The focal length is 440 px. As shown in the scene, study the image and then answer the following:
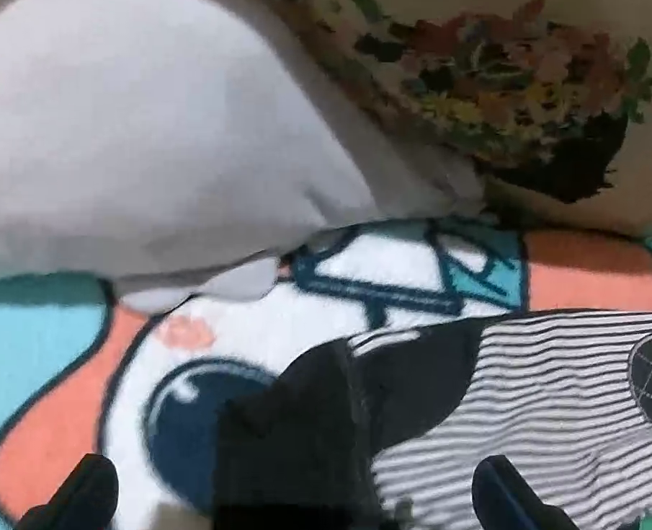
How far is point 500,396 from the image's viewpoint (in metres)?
0.224

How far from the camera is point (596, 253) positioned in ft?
0.970

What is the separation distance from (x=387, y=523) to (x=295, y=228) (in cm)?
16.6

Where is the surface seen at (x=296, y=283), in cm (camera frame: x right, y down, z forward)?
(-1.8, 1.1, 27.3)

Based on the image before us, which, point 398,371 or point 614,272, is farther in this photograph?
point 614,272

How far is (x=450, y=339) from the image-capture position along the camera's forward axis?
24.4cm

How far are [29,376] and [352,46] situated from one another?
0.870ft

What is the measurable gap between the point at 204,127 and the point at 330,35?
7.6cm

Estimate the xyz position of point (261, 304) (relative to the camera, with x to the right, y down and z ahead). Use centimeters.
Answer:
(-3.9, 2.4, 26.5)

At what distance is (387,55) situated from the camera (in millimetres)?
194

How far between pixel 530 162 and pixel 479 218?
0.083 m

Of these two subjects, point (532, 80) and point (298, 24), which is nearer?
point (532, 80)

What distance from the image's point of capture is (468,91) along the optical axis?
0.643ft

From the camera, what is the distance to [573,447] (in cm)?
19.8

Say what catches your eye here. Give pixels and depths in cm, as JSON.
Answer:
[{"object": "white plush toy", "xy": [98, 135], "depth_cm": 17.7}, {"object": "turquoise cartoon blanket", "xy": [11, 366], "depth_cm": 23.0}, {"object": "blurred dark waistband", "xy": [314, 460], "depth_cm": 18.5}, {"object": "striped pants", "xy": [552, 424], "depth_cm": 21.0}, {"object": "floral pillow", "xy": [516, 27], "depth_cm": 15.3}]

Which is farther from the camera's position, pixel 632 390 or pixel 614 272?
pixel 614 272

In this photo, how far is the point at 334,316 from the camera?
260mm

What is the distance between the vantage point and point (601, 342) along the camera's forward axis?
0.249 metres
